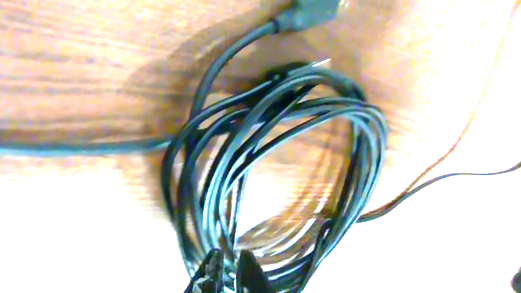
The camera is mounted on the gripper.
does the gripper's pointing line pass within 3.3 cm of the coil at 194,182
yes
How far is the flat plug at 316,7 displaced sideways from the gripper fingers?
right by 3.5 cm
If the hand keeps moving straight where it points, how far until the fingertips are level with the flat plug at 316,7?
8.3 cm
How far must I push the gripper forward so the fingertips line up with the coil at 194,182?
3.7 cm
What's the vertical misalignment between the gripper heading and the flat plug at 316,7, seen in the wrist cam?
up by 7.0 cm
